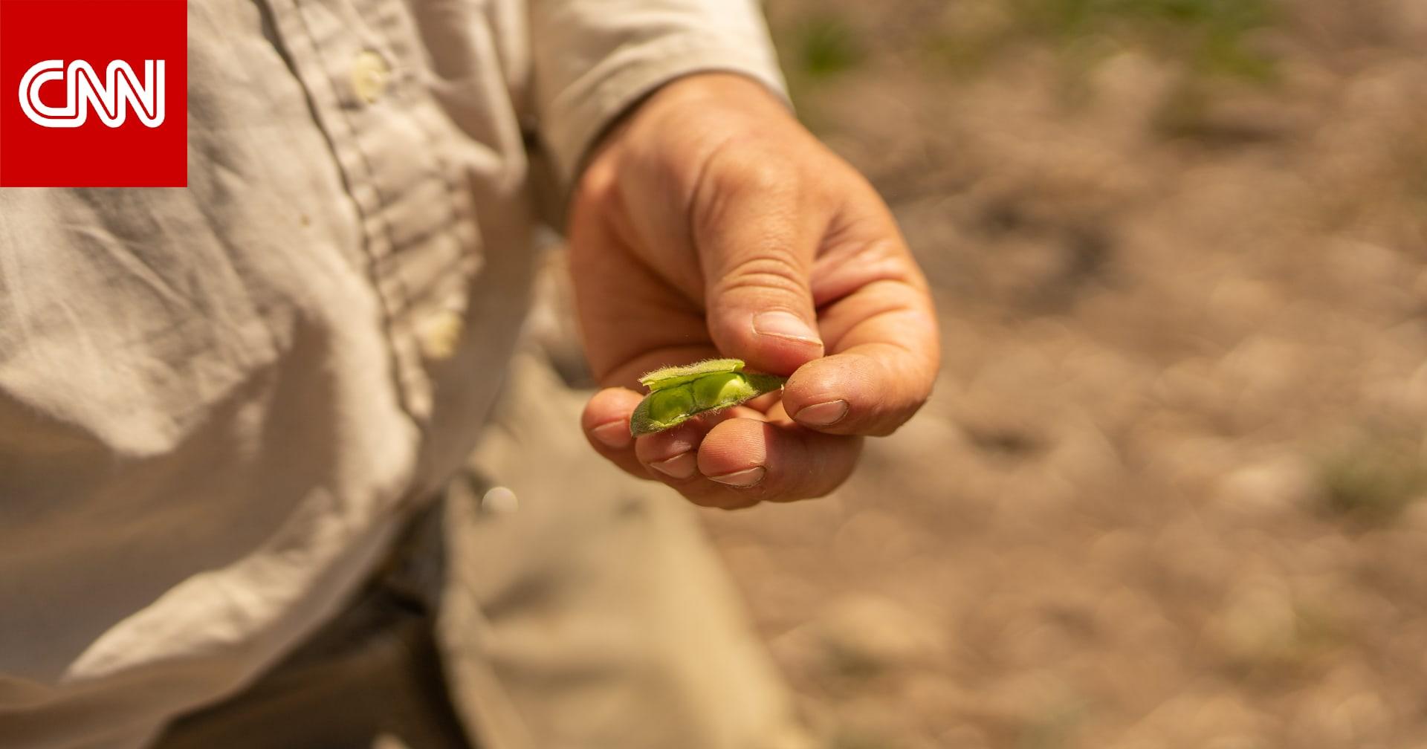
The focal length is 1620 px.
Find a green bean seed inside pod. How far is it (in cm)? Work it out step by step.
Location: (696, 392)
Edges: (629, 415), (785, 378)
Span in pixels = sqrt((785 - 629)^2 + (415 - 378)^2) = 160 px
Real span ≈ 3.7 cm
Depth = focal length * real span / span in pixels = 1620 * 3.7 / 160 = 37.5 cm
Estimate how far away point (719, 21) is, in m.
0.46
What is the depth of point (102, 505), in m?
0.37
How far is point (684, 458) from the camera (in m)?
0.37
